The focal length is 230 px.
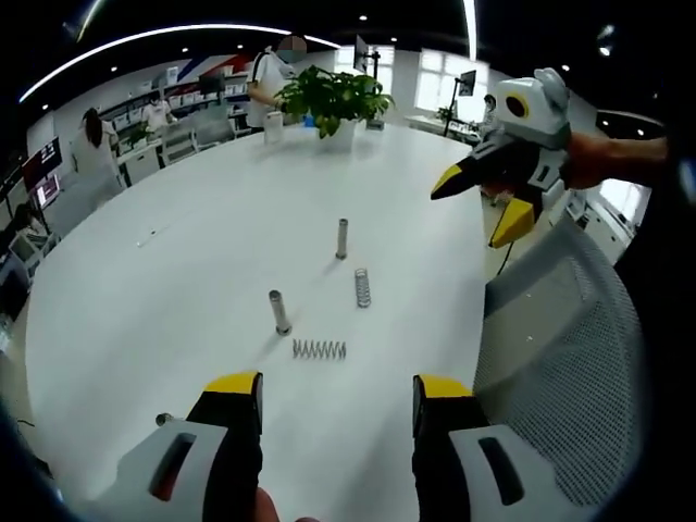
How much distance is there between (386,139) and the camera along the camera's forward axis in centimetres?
100.2

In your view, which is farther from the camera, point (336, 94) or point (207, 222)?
point (336, 94)

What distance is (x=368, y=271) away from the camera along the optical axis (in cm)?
30.5

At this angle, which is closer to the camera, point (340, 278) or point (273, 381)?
point (273, 381)

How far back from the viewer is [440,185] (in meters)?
0.22

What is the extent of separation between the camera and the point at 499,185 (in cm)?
20.6

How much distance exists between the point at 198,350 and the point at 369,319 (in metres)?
0.19

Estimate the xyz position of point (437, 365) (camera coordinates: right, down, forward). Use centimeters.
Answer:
(9.8, 9.8, 20.9)

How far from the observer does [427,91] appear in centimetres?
361.2

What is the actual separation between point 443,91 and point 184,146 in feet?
15.97

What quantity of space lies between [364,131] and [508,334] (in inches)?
51.66

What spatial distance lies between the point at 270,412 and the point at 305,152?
30.82 inches

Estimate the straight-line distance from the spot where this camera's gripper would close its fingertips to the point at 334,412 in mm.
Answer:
88

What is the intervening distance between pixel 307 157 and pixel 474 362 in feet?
2.37

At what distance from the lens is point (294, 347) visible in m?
0.22

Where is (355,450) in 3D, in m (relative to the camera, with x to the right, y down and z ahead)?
(0.010, 0.149, 0.149)

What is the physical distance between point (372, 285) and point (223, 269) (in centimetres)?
20.6

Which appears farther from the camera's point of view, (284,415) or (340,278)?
(340,278)

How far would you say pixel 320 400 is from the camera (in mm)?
181

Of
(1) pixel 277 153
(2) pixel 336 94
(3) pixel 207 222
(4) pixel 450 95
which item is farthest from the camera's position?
(4) pixel 450 95

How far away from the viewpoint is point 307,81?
22.24 inches

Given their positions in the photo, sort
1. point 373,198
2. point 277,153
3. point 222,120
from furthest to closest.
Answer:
point 222,120, point 277,153, point 373,198

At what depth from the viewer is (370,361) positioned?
21.3 cm

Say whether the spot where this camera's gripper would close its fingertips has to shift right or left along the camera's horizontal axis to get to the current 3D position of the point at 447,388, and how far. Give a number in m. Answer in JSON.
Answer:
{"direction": "right", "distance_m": 0.043}

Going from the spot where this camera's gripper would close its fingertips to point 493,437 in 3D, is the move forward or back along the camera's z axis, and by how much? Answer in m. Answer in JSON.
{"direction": "back", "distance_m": 0.068}

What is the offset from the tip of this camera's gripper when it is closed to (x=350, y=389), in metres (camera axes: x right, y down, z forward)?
(0.004, 0.050, 0.075)

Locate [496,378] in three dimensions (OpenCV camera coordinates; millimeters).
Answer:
(177, 124, 201)
